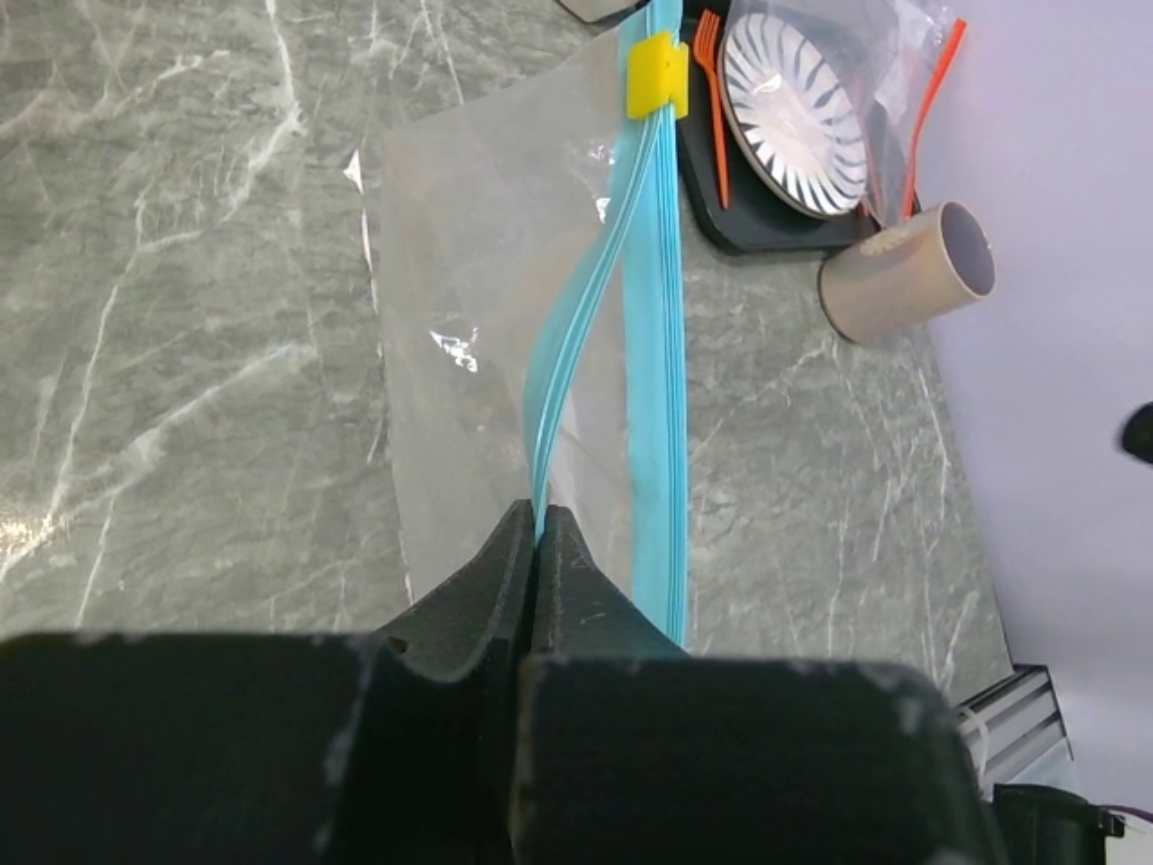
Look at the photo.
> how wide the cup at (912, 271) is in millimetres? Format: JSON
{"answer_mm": 83}
